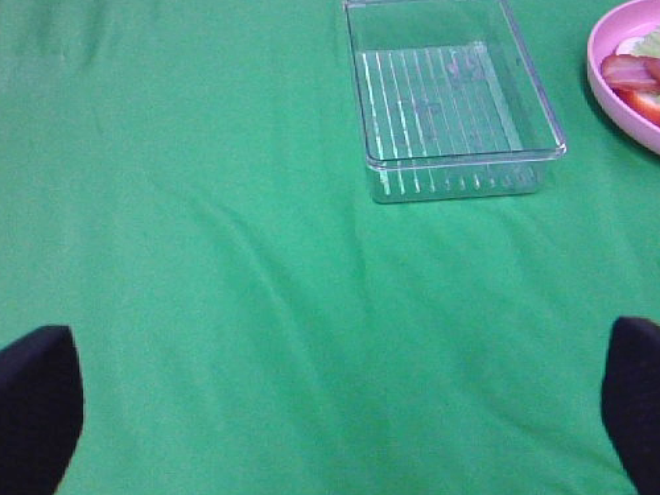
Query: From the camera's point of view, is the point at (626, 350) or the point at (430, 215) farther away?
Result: point at (430, 215)
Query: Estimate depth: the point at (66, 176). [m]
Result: 0.480
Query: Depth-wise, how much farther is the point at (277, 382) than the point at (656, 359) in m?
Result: 0.280
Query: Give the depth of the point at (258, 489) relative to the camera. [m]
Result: 0.352
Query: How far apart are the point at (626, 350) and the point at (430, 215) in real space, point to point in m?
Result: 0.343
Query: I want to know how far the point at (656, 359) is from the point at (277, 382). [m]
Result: 0.298
